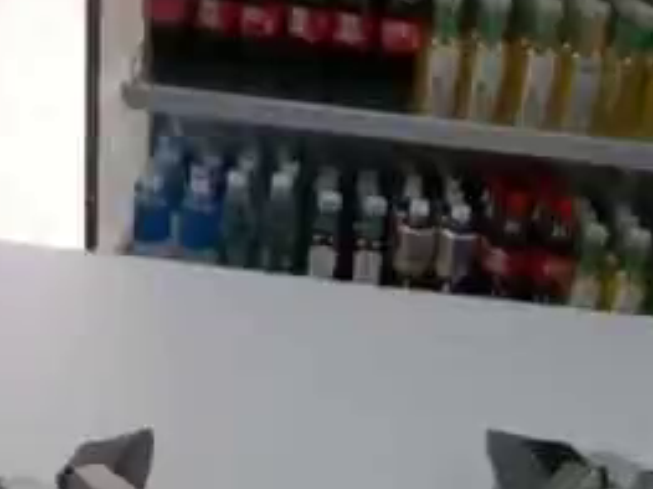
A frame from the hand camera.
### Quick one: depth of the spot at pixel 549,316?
0.5 metres

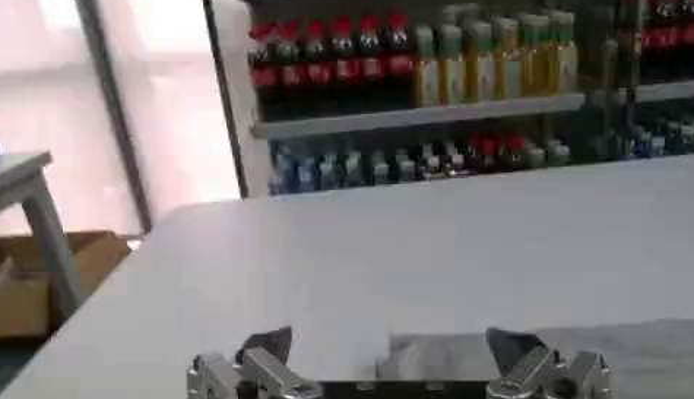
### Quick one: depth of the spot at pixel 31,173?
0.9 metres

